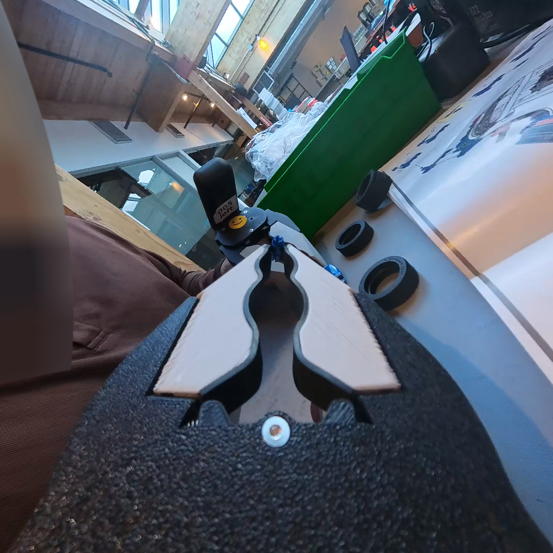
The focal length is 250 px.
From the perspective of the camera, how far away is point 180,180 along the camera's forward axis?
172.38 inches

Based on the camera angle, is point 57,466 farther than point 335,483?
Yes

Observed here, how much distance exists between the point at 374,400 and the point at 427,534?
0.081 feet

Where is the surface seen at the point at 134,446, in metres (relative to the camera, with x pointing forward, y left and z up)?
(0.053, 0.030, -0.036)

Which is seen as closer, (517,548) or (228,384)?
(517,548)

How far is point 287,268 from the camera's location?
12.7cm

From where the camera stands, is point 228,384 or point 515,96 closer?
point 228,384

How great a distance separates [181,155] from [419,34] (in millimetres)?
5403

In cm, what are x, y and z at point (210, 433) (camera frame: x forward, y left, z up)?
(5.2, 1.3, -3.2)

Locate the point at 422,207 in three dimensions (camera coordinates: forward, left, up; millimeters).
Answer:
(163, -97, 45)

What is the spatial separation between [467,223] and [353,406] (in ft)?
0.42

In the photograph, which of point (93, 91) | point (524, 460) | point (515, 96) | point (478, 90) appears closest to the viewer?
point (524, 460)

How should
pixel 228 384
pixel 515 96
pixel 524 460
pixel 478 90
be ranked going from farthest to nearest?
pixel 478 90 → pixel 515 96 → pixel 524 460 → pixel 228 384

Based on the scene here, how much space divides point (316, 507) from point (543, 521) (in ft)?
0.30

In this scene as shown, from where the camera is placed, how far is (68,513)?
1.75 inches

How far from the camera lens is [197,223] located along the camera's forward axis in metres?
4.46

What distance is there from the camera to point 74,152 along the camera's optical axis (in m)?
3.01

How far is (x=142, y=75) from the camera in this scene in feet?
14.08

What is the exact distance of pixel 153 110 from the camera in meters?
4.79

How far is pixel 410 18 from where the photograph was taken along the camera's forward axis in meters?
1.63

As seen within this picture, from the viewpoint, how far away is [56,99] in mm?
3311

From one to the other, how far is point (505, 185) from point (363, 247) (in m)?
0.14

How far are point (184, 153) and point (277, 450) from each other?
5.80 metres
